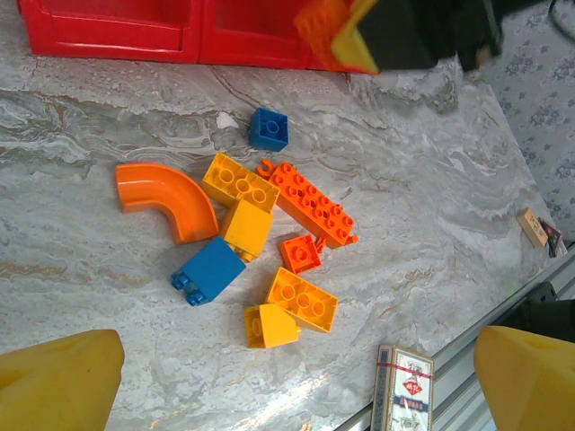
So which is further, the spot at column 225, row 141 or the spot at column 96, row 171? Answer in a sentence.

Of the spot at column 225, row 141 and the spot at column 96, row 171, the more remote from the camera is the spot at column 225, row 141.

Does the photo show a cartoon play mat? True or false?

False.

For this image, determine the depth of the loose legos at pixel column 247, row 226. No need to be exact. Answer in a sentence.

In camera coordinates, the loose legos at pixel column 247, row 226 has a depth of 28 cm.

